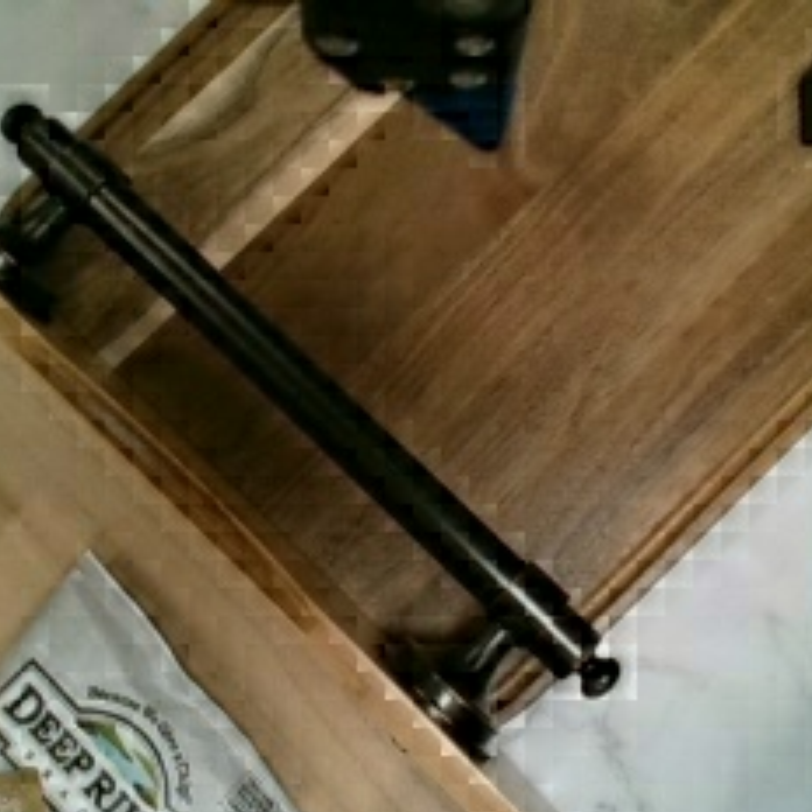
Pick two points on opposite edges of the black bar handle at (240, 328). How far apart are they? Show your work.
Actual size ~ 30.0 cm
Edge pixels: (12, 109), (610, 684)
Size in the image = sqrt((610 - 12)**2 + (684 - 109)**2) = 830 px
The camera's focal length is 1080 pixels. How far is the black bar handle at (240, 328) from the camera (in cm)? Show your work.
Distance = focal length * actual size / size in the image = 1080 * 30.0 / 830 = 39.0 cm
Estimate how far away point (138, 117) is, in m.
0.468
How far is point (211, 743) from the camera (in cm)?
39.7
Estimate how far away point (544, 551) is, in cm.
44.1
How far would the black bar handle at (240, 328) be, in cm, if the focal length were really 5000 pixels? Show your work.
Distance = focal length * actual size / size in the image = 5000 * 30.0 / 830 = 180.7 cm
